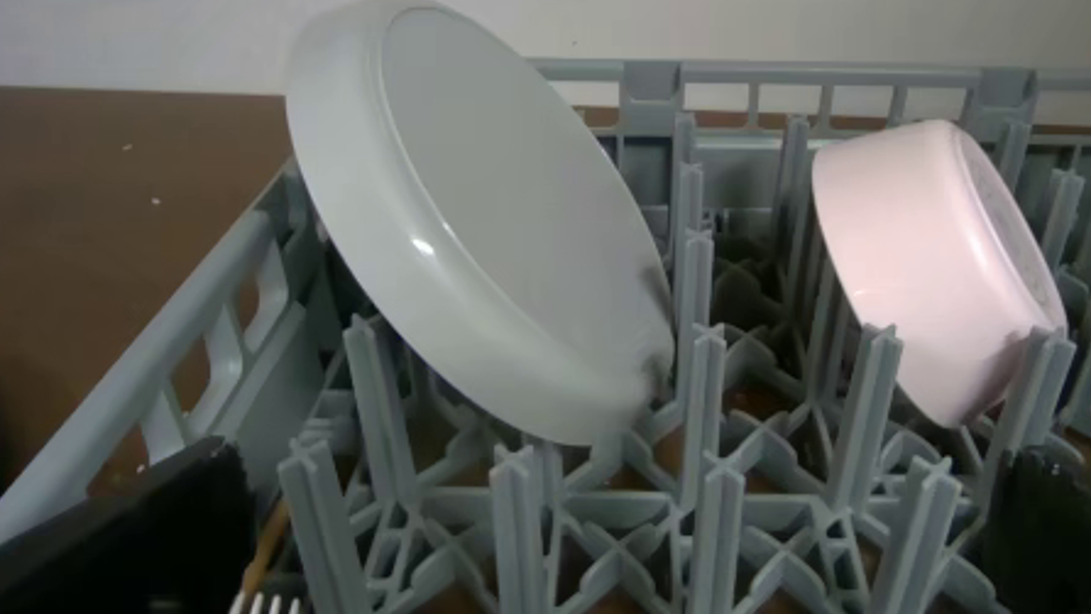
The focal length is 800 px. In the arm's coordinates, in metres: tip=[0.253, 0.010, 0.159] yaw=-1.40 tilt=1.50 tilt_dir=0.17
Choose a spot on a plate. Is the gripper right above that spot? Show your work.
Plate: at (490, 226)
Where the gripper would land: below the picture
Gap right in the picture ≈ -0.040 m
Gap up in the picture ≈ 0.136 m
Picture right, in the arm's axes = (cos(yaw), sin(yaw)) = (cos(-1.40), sin(-1.40)) = (0.170, -0.985)
Picture up, in the arm's axes = (-sin(yaw), cos(yaw)) = (0.985, 0.170)
Move = gap right × picture right + gap up × picture up = -0.040 × (0.170, -0.985) + 0.136 × (0.985, 0.170) = (0.127, 0.063) m
Target = tip + move = (0.253, 0.010) + (0.127, 0.063) = (0.380, 0.073) m
Distance to move = √(0.127² + 0.063²) = 0.142 m
Lined up (within 0.02 m)? 0.142 ≥ 0.02, so no
